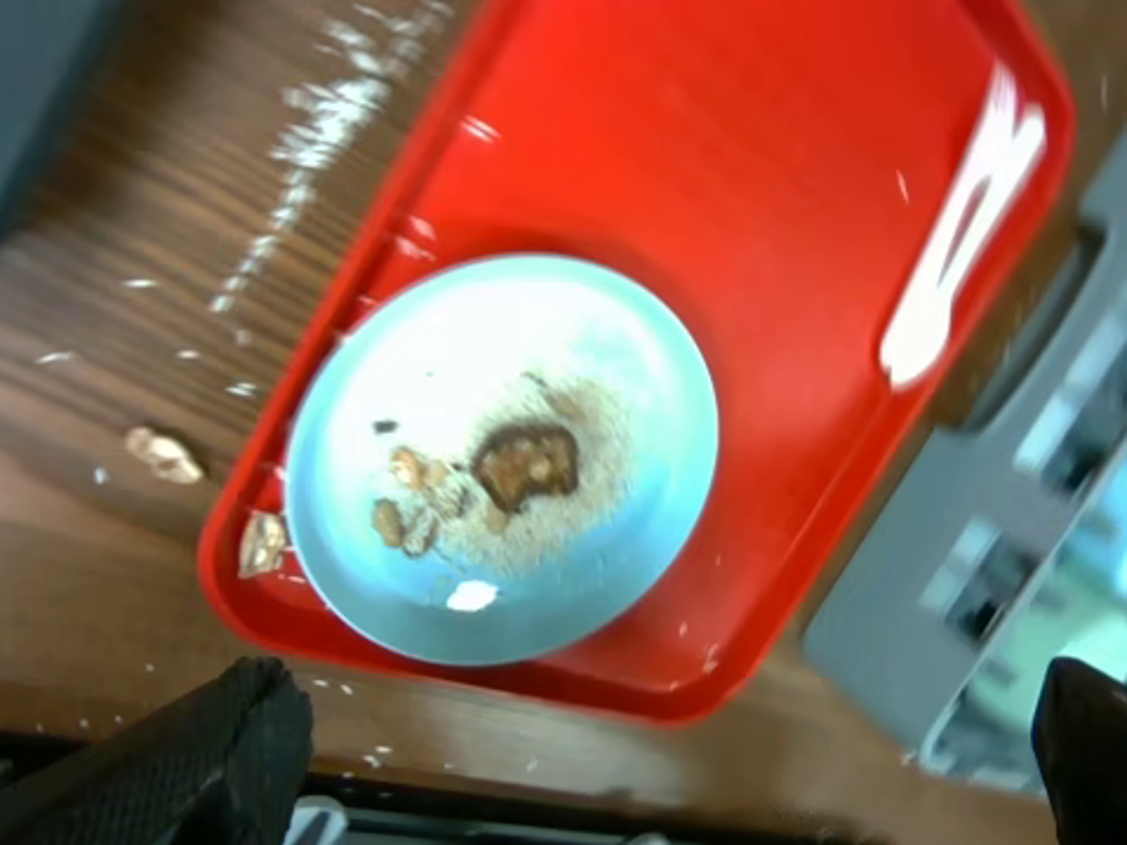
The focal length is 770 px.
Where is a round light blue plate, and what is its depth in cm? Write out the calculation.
Position in the image: (507, 309)
Endpoints: (345, 617), (659, 302)
Size in the image = sqrt((659 - 345)^2 + (617 - 302)^2) = 445 px
Physical size: about 18.2 cm
Depth = focal length * physical size / size in the image = 770 * 18.2 / 445 = 31.5 cm
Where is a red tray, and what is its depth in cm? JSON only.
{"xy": [667, 140], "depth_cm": 31.7}
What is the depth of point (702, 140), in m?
0.325
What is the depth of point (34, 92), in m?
0.221
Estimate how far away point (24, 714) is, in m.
0.285
